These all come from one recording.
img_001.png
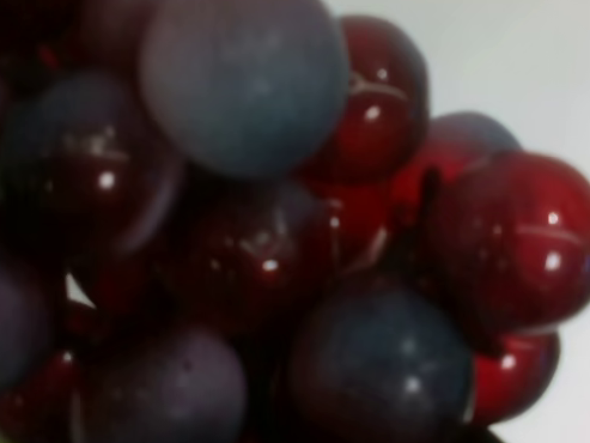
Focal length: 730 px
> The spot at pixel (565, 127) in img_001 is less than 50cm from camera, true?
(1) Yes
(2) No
(1) Yes
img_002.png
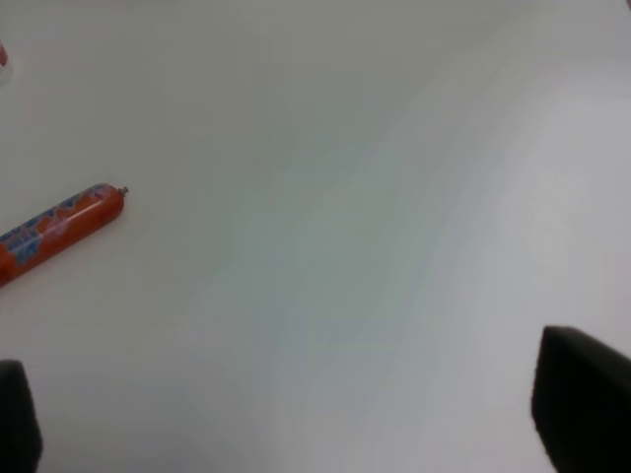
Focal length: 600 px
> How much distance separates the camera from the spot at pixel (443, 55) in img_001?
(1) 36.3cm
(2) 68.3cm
(1) 36.3cm
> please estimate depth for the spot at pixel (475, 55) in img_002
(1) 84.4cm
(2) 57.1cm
(2) 57.1cm
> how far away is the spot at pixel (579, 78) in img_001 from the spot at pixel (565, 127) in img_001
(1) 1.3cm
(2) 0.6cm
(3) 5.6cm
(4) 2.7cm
(4) 2.7cm
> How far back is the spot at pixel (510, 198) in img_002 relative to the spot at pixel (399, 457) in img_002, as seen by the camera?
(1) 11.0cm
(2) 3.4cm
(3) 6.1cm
(1) 11.0cm
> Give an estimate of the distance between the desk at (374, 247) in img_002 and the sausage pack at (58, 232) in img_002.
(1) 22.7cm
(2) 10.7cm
(1) 22.7cm
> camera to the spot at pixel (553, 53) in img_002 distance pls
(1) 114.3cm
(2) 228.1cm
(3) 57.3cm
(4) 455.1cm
(3) 57.3cm
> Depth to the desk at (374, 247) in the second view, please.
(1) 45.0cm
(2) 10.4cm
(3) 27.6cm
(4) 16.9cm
(1) 45.0cm
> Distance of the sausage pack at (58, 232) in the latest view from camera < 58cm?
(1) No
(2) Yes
(2) Yes
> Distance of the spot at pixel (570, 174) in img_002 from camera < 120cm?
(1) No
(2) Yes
(2) Yes
